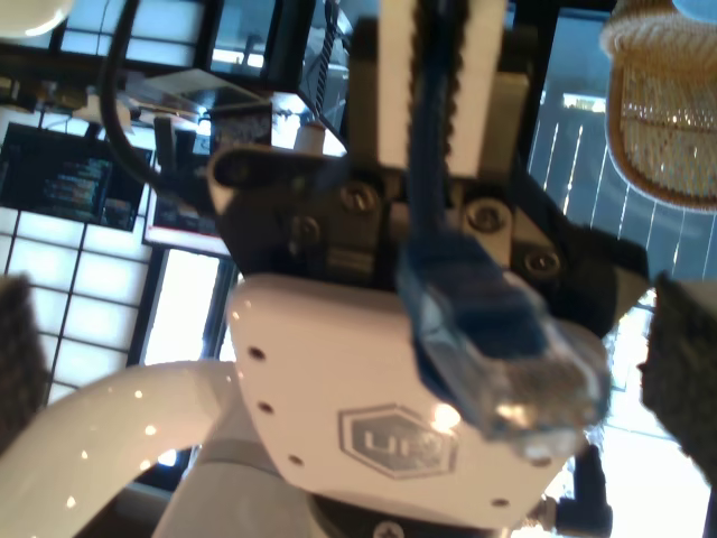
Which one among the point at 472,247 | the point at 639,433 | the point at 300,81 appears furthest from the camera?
the point at 639,433

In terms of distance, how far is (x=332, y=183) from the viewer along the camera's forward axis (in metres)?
0.167

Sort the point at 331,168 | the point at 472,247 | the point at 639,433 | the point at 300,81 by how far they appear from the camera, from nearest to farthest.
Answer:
the point at 472,247 → the point at 331,168 → the point at 300,81 → the point at 639,433

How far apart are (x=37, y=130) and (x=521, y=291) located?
2981mm

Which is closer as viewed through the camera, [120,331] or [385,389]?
[385,389]

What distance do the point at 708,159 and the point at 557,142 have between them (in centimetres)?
81.9

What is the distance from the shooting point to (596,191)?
9.316 ft

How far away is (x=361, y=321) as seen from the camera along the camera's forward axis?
173 millimetres

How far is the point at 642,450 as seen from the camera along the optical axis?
8.549 feet

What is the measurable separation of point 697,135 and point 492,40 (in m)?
2.312

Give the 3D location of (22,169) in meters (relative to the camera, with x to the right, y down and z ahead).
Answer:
(-1.323, -0.411, 2.737)

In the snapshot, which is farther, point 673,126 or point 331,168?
point 673,126

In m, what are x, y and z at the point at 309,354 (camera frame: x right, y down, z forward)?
(-0.012, 0.022, 0.183)

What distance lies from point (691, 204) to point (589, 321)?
2.239m

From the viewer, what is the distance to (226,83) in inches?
70.10

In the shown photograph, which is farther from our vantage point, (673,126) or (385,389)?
(673,126)

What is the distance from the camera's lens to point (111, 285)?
286.1 cm

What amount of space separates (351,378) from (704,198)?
227.1 cm

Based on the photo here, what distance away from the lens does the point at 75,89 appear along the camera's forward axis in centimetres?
227.1

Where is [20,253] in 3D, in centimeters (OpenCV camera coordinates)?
(-147.2, -8.6, 302.4)

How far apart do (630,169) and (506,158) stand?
7.352 feet

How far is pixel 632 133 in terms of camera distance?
2203 mm

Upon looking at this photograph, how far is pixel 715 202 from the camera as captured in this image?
84.10 inches
